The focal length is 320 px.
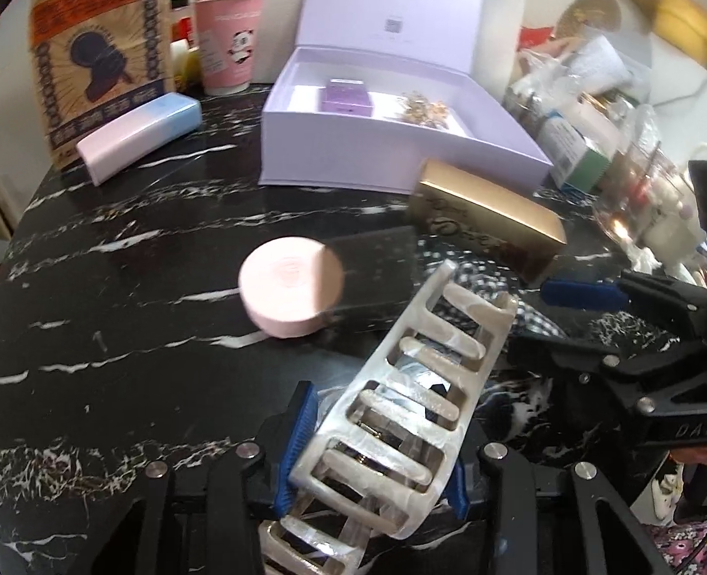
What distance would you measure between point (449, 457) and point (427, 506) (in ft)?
0.048

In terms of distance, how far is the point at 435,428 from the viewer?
0.240 ft

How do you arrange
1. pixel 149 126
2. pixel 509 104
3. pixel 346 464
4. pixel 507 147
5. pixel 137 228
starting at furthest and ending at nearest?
pixel 509 104 > pixel 507 147 > pixel 149 126 > pixel 137 228 > pixel 346 464

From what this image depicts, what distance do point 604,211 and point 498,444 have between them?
360mm

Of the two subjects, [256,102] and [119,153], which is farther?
[256,102]

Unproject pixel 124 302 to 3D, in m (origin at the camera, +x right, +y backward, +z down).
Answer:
(-0.134, -0.148, 0.006)

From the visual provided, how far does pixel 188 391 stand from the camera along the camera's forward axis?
0.129 m

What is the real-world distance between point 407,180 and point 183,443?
21.9 cm

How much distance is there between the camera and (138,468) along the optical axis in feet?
0.335

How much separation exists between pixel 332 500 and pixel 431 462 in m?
0.027

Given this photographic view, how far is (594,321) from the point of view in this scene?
7.75 inches

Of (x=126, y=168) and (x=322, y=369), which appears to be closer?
(x=322, y=369)

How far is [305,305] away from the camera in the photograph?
14.0 centimetres

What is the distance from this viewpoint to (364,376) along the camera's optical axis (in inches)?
3.17

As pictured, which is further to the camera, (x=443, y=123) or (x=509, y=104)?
(x=509, y=104)

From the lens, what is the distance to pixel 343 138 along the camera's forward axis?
193mm

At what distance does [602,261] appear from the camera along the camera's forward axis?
0.247 metres

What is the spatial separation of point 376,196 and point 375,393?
0.178 meters

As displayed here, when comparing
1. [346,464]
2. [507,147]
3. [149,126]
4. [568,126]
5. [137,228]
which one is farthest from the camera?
[568,126]

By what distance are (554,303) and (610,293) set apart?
0.040 m

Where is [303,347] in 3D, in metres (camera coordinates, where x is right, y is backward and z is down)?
(-0.025, -0.152, 0.029)

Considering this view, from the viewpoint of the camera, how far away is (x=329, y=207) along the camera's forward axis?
0.699 ft

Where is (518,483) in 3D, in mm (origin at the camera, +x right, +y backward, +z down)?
(40, -58, 47)
